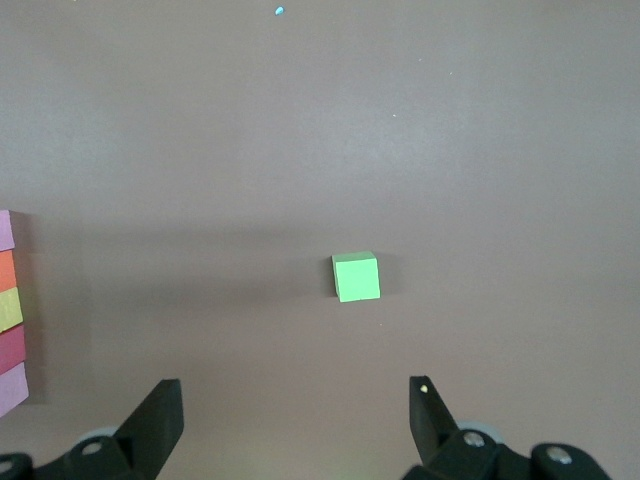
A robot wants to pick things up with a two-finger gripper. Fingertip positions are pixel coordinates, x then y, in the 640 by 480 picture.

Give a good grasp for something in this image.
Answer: [[329, 278], [381, 271]]

